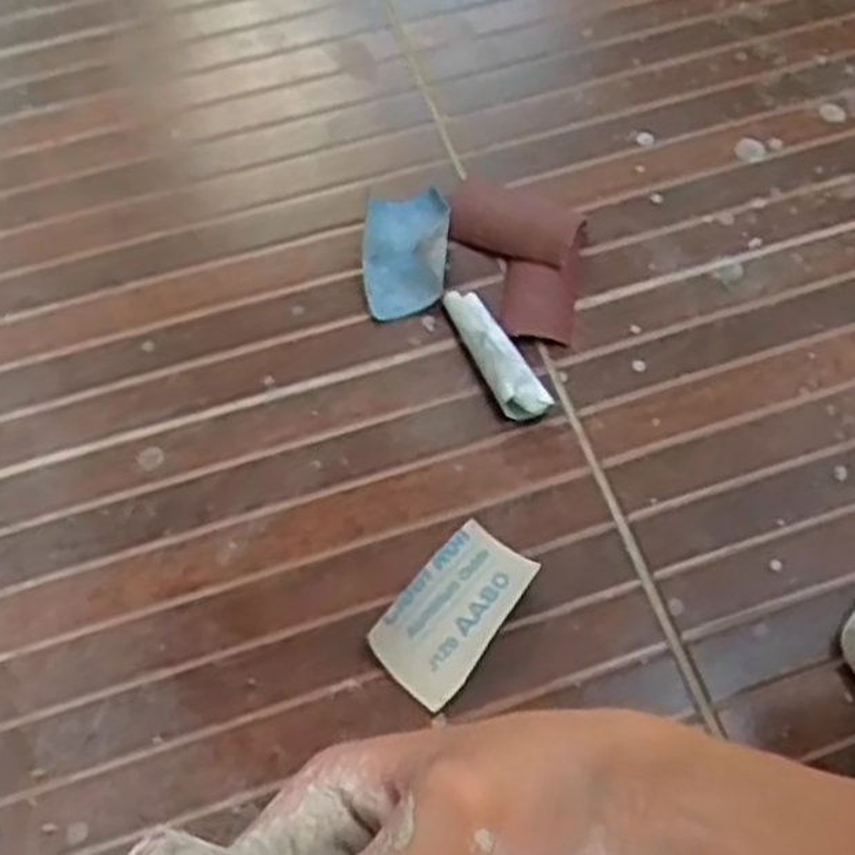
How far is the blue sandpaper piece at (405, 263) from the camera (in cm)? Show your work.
Opposite edges: (406, 198), (405, 317)
Physical span ≈ 8.3 cm
Span in pixels = √((406 − 405)² + (317 − 198)²) = 119 px
Focal length ≈ 1030 px
Depth = focal length × physical span ÷ span in pixels = 1030 × 8.3 ÷ 119 = 71.8 cm
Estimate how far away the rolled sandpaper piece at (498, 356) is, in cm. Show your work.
Opposite edges: (446, 292), (537, 418)
Physical span ≈ 10.2 cm
Span in pixels = √((537 − 446)² + (418 − 292)²) = 155 px
Depth = focal length × physical span ÷ span in pixels = 1030 × 10.2 ÷ 155 = 67.8 cm
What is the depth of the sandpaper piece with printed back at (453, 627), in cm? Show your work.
Opposite edges: (506, 545), (397, 682)
Physical span ≈ 10.1 cm
Span in pixels = √((506 − 397)² + (682 − 545)²) = 175 px
Depth = focal length × physical span ÷ span in pixels = 1030 × 10.1 ÷ 175 = 59.4 cm
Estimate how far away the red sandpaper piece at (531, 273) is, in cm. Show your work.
Opposite edges: (518, 190), (519, 338)
Physical span ≈ 10.3 cm
Span in pixels = √((519 − 518)² + (338 − 190)²) = 148 px
Depth = focal length × physical span ÷ span in pixels = 1030 × 10.3 ÷ 148 = 71.7 cm
